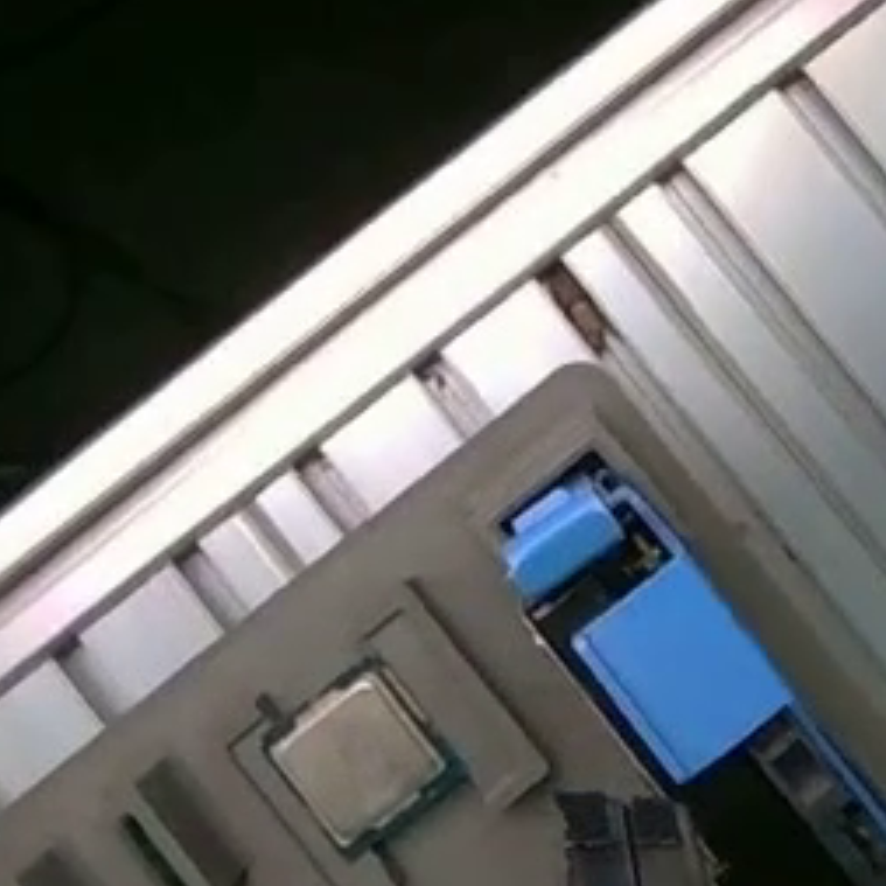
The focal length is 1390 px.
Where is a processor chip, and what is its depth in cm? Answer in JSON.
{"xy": [351, 754], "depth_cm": 33.5}
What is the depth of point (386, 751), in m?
0.335
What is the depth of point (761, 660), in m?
0.197
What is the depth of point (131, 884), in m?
0.344
